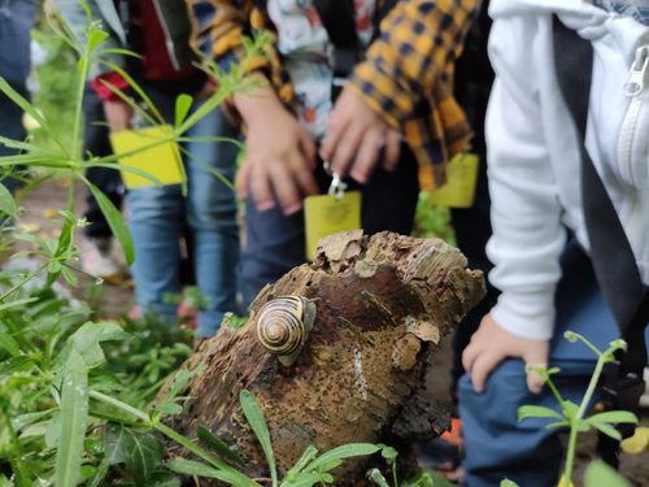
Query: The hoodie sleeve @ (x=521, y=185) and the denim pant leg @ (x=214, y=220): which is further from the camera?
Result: the denim pant leg
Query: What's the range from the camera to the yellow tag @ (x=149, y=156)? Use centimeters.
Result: 149.2 centimeters
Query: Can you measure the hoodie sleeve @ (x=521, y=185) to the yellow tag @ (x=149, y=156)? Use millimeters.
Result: 476 millimeters
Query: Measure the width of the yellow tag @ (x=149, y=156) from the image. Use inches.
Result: 3.6 inches
